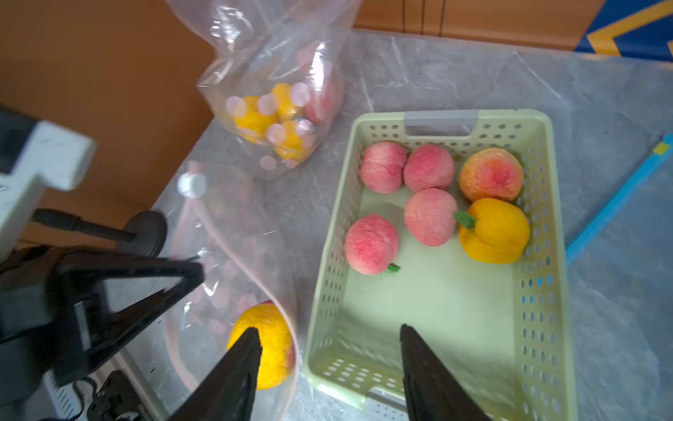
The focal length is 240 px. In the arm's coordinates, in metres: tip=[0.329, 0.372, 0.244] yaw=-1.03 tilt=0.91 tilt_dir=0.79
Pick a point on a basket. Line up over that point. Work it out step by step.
Basket: at (489, 314)
Going straight down, the gripper lands at: (386, 324)
Gap right in the picture ~ 0.115 m
Gap up in the picture ~ 0.011 m
Picture right, in the arm's axes = (cos(yaw), sin(yaw)) = (cos(-1.03), sin(-1.03)) = (0.515, -0.857)
Picture up, in the arm's axes = (-sin(yaw), cos(yaw)) = (0.857, 0.515)
Move = gap right * picture right + gap up * picture up = 0.115 * (0.515, -0.857) + 0.011 * (0.857, 0.515) = (0.069, -0.093) m
Target = tip + move = (0.329, 0.372) + (0.069, -0.093) = (0.398, 0.279) m
Distance to move = sqrt(0.069**2 + (-0.093)**2) = 0.116 m
Lined up to begin with (within 0.02 m)? 0.116 >= 0.02, so no
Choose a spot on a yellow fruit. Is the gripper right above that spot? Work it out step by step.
Yellow fruit: at (494, 234)
Going straight down, the gripper lands at: (386, 324)
Gap right in the picture ~ 0.121 m
Gap up in the picture ~ 0.081 m
Picture right, in the arm's axes = (cos(yaw), sin(yaw)) = (cos(-1.03), sin(-1.03)) = (0.515, -0.857)
Picture up, in the arm's axes = (-sin(yaw), cos(yaw)) = (0.857, 0.515)
Move = gap right * picture right + gap up * picture up = 0.121 * (0.515, -0.857) + 0.081 * (0.857, 0.515) = (0.132, -0.062) m
Target = tip + move = (0.329, 0.372) + (0.132, -0.062) = (0.461, 0.310) m
Distance to move = sqrt(0.132**2 + (-0.062)**2) = 0.146 m
Lined up (within 0.02 m)? 0.146 >= 0.02, so no
